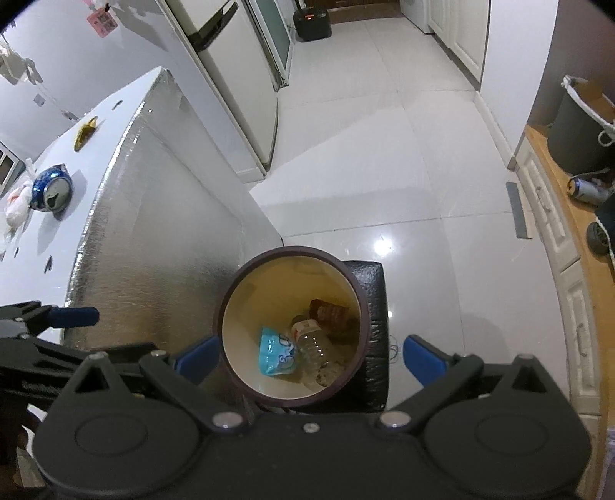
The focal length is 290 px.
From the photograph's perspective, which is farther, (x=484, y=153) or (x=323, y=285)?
(x=484, y=153)

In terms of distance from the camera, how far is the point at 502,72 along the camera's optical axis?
74.7 centimetres

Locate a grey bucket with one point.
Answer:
(579, 131)

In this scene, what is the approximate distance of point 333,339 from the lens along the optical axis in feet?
1.951

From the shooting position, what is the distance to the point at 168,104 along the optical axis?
1.339 feet

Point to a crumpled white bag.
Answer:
[17, 206]

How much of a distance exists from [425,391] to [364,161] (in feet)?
3.805

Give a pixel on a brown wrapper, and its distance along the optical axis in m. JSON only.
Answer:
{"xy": [331, 312], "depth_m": 0.604}

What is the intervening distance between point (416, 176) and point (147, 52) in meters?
1.058

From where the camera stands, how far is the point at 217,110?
841mm

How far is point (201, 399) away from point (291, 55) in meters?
2.187

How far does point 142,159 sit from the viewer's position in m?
0.351

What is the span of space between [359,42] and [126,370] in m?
2.189

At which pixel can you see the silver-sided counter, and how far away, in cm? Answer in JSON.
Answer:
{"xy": [154, 231], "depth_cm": 37.7}

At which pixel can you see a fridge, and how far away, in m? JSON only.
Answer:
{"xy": [238, 77], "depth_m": 0.884}

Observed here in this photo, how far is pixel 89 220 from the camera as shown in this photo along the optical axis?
0.855 ft

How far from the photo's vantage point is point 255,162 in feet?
3.682

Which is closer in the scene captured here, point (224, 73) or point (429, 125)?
point (224, 73)

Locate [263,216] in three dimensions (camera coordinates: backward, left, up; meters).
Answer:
(-0.853, 0.153, 0.155)

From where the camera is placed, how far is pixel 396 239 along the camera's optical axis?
95.9 centimetres

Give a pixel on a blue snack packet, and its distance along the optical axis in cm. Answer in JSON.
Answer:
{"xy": [275, 354], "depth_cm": 52.4}

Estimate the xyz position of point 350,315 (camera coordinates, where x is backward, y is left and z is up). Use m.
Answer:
(-0.590, -0.077, -0.100)

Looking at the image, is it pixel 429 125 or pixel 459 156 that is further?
pixel 429 125
